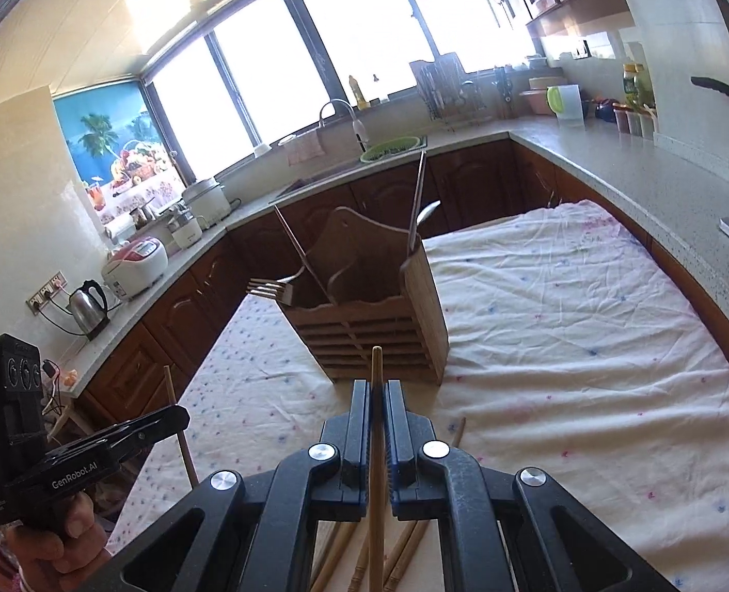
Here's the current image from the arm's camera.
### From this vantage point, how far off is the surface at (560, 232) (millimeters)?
The surface at (560, 232) appears at a camera distance of 455 mm.

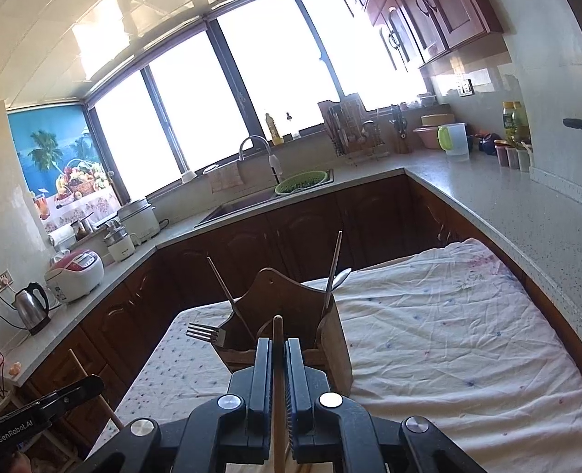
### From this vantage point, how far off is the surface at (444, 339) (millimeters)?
The surface at (444, 339) appears at a camera distance of 356 mm.

